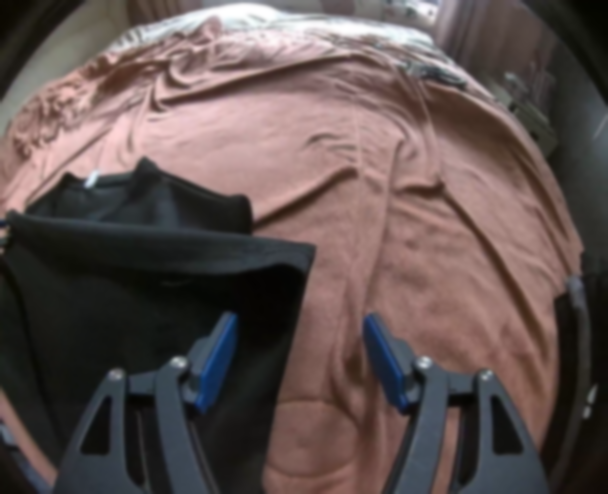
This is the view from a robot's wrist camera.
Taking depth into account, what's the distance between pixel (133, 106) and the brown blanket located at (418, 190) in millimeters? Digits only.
495
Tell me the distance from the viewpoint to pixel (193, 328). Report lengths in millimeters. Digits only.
141
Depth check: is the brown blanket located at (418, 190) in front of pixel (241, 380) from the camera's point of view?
nope
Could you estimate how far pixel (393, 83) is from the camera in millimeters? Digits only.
278
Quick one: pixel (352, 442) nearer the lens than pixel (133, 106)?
yep
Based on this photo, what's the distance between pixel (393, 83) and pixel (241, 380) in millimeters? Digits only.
422
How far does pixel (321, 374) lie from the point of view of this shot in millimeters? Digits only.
136
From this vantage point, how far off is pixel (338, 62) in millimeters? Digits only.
287
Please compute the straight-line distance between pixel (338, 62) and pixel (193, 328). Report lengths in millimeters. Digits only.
418
